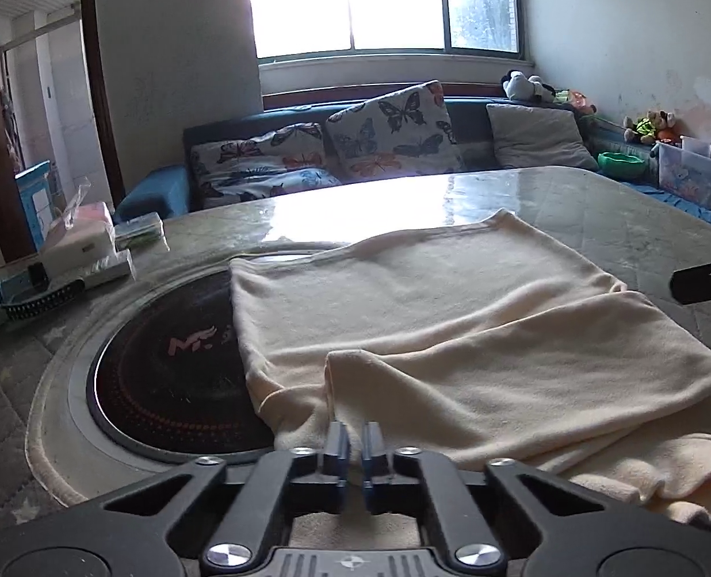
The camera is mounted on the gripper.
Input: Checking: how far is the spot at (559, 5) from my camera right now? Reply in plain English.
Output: 2.26 m, roughly.
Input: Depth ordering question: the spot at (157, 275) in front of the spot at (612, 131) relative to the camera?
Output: yes
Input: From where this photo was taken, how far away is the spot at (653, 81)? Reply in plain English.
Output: 1.78 m, roughly.
